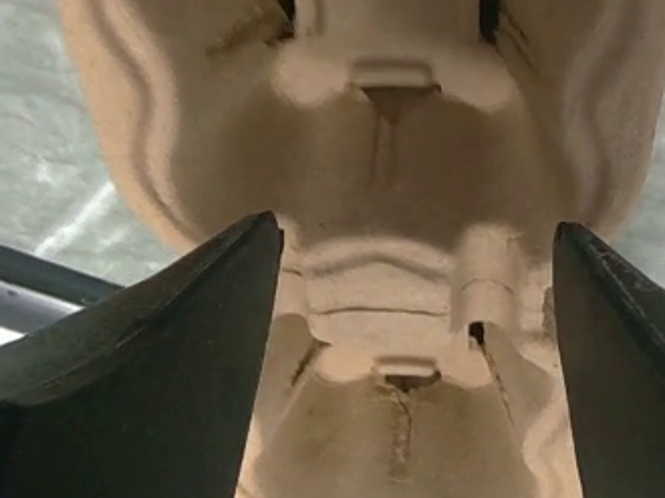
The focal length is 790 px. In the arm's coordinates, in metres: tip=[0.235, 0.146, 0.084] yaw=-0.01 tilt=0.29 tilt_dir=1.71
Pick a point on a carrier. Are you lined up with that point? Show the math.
Carrier: pixel (367, 33)
Where the gripper would land: (426, 130)
Error right in the picture ≈ -0.014 m
Error up in the picture ≈ 0.017 m
Picture right, in the arm's axes = (cos(yaw), sin(yaw)) = (cos(-0.01), sin(-0.01)) = (1.000, -0.010)
Picture up, in the arm's axes = (-sin(yaw), cos(yaw)) = (0.010, 1.000)
Move = error right · picture right + error up · picture up = -0.014 · (1.000, -0.010) + 0.017 · (0.010, 1.000) = (-0.014, 0.017) m
New position = tip + move = (0.235, 0.146) + (-0.014, 0.017) = (0.221, 0.163) m
Distance to move = √((-0.014)² + 0.017²) = 0.022 m
Lined up (within 0.02 m)? 0.022 ≥ 0.02, so no
